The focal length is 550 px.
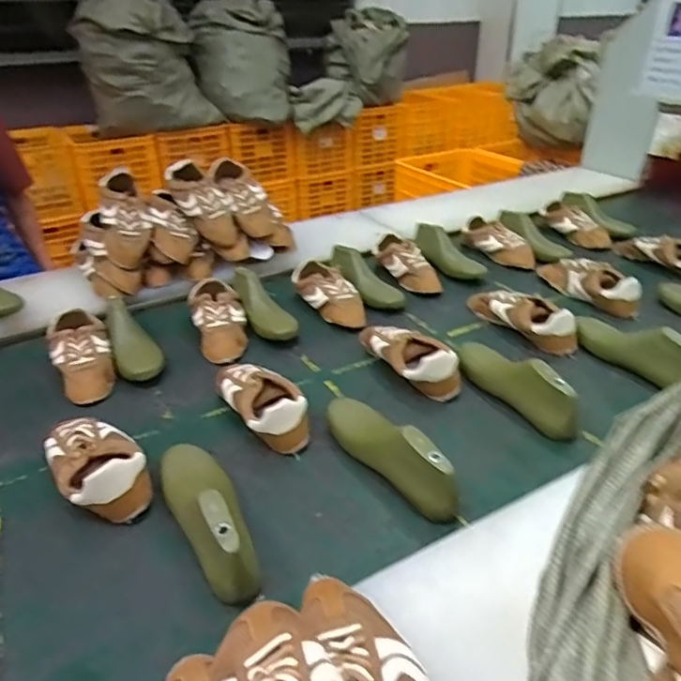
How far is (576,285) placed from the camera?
1268 millimetres

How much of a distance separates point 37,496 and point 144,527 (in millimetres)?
159

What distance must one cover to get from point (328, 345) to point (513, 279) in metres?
0.554

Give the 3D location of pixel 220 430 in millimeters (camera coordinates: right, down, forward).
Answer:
(-197, 148, 913)

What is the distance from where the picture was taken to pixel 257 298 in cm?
112.1

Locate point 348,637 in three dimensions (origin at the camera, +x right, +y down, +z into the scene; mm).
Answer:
(7, 272, 507)

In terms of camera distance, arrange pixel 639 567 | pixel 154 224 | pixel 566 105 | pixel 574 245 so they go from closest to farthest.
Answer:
pixel 639 567
pixel 154 224
pixel 574 245
pixel 566 105

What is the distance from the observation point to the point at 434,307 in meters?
1.313

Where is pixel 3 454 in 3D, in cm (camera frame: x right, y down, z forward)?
(-49.7, 16.8, 81.7)

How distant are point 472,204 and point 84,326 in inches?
49.56

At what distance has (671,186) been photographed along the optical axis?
1.908 m

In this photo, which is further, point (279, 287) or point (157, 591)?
point (279, 287)

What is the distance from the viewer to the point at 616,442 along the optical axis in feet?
1.395

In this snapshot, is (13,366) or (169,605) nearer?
(169,605)

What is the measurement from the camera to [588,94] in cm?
240.1

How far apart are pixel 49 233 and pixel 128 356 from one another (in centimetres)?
189.5

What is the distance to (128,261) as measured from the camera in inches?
46.45

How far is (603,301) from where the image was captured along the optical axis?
1.190 metres

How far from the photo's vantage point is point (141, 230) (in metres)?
1.199

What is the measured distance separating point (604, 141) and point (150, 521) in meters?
1.905

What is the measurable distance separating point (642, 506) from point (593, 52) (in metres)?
2.625

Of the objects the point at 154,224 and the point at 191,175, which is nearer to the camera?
the point at 154,224

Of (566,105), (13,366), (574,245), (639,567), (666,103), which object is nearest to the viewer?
(639,567)
